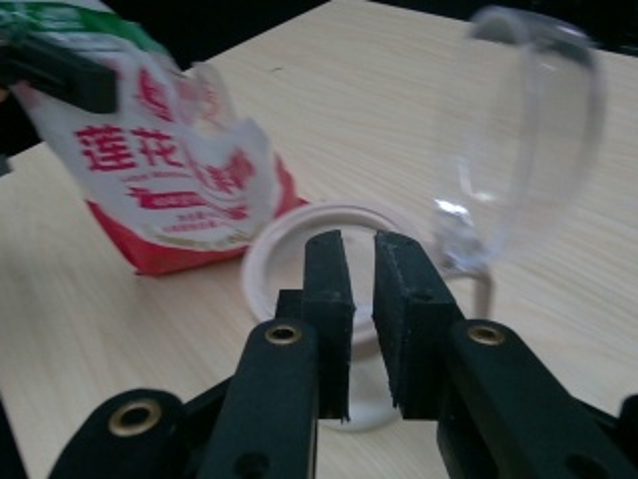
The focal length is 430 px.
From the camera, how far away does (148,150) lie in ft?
0.73

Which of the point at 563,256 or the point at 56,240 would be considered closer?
the point at 563,256

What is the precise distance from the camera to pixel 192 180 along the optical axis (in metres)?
0.24

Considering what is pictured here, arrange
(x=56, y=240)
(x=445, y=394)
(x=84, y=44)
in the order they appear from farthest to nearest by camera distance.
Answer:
(x=56, y=240) > (x=84, y=44) > (x=445, y=394)

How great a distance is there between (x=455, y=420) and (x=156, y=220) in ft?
0.70

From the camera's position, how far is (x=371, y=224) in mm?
203

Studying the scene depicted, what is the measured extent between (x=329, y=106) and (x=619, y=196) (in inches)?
10.67

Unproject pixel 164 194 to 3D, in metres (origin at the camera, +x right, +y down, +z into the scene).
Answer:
(-0.085, -0.025, 0.238)

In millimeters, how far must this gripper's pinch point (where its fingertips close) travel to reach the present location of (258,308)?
74

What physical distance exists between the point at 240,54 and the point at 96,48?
0.41 metres

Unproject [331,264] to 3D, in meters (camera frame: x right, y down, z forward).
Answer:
(0.003, 0.005, 0.092)

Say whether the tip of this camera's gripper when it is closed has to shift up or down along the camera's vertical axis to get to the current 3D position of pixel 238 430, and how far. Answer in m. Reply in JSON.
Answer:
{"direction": "down", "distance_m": 0.016}

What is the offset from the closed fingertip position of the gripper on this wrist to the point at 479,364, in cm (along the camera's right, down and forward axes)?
(1.4, 1.2, -4.9)

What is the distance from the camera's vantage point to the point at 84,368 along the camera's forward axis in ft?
0.91

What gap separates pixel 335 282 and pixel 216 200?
0.18 m

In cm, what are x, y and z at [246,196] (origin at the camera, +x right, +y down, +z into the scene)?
(-4.3, -2.5, 25.4)

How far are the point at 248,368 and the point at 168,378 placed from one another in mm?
225

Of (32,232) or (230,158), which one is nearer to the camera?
(230,158)

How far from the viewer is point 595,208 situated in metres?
0.30

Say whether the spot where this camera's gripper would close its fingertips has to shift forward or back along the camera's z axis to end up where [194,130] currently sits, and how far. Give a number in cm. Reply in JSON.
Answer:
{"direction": "forward", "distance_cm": 11.6}

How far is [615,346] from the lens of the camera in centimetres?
23.5

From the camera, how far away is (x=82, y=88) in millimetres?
190

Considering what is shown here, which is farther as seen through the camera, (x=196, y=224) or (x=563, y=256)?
(x=563, y=256)

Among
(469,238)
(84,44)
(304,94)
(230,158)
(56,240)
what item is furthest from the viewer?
(304,94)

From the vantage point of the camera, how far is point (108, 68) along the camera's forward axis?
0.19 m

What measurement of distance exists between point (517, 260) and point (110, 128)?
0.25 meters

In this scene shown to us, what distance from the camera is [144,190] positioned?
23.4 cm
